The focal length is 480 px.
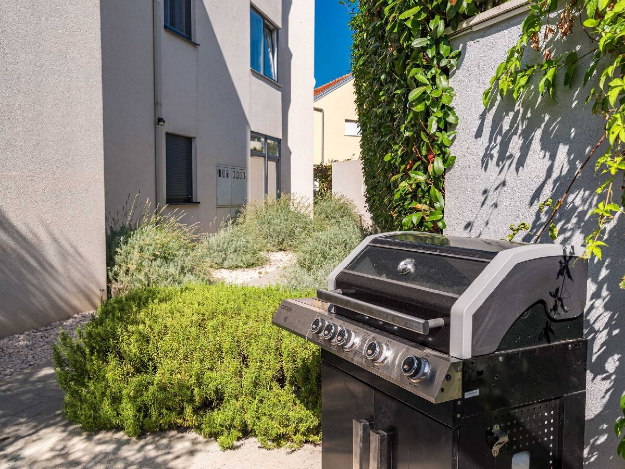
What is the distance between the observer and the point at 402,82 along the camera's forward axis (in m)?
3.30

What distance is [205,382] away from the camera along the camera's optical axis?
321 cm

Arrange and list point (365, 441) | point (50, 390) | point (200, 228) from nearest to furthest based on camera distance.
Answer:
point (365, 441) → point (50, 390) → point (200, 228)

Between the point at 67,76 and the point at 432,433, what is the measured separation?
209 inches

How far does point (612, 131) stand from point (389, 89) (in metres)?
2.04

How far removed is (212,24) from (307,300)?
8.91 meters

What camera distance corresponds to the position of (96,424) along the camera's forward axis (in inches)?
132

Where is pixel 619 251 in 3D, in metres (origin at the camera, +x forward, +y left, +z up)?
(2.01, -1.30, -0.07)

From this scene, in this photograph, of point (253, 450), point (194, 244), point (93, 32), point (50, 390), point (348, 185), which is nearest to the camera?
point (253, 450)

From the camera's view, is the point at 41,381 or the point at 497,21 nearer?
the point at 497,21

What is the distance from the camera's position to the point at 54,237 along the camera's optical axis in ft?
17.2

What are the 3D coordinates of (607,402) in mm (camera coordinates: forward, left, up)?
(2108, -1304, -741)

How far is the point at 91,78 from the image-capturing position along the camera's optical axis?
556 centimetres

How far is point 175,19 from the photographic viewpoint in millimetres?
8950

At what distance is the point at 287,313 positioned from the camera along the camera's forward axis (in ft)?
7.66

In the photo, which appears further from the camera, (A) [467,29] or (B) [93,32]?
(B) [93,32]

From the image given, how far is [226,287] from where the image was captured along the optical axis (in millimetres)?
4211

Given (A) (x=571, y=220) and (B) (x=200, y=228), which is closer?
(A) (x=571, y=220)

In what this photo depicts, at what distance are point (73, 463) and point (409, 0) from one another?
3499 millimetres

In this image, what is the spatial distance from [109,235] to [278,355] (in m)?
4.32

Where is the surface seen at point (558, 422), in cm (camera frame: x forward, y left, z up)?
(182, -94, -72)

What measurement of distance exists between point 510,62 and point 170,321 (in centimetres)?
266

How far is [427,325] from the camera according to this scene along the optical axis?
1632 mm
